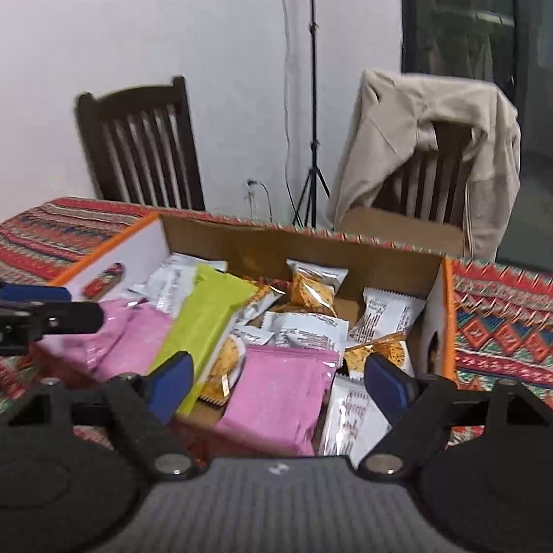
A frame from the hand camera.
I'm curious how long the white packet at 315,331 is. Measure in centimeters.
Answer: 7.1
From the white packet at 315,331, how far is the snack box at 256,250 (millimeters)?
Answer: 125
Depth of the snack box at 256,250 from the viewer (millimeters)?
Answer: 374
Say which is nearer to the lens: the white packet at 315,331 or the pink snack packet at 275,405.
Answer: pink snack packet
